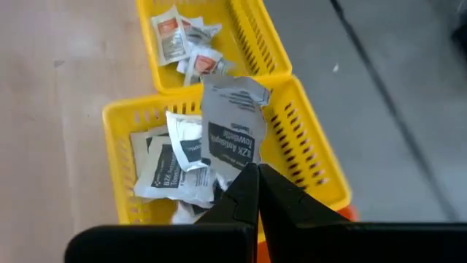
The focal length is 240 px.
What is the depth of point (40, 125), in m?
0.193
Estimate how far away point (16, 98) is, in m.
0.196
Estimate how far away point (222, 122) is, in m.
0.126
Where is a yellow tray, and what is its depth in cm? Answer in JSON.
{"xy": [295, 149], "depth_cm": 21.1}
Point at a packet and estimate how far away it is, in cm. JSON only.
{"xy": [236, 96], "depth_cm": 11.8}
